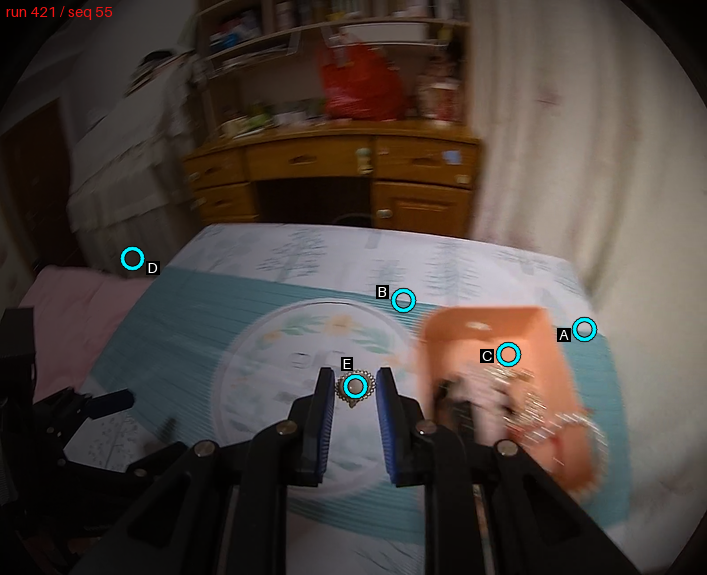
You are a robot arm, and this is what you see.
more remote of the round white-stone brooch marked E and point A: point A
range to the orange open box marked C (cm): 23.2
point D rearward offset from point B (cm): 92.8
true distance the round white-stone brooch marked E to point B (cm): 18.0
